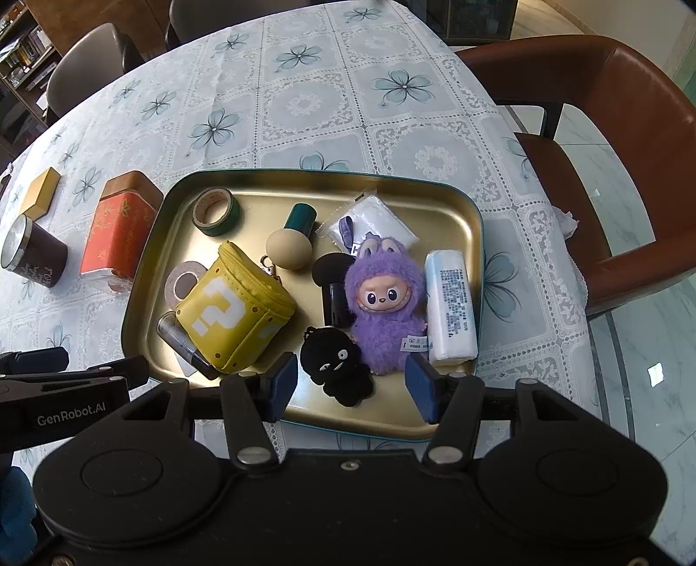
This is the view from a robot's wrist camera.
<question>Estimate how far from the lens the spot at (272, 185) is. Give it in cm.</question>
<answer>29.8 cm</answer>
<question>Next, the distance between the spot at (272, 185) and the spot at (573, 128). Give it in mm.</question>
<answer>1642 mm</answer>
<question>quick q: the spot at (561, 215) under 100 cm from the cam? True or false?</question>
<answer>True</answer>
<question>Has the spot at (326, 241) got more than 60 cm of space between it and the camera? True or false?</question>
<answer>False</answer>
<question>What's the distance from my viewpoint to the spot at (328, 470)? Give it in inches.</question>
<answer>2.1 in</answer>
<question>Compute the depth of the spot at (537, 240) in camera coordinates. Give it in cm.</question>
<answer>26.4 cm</answer>
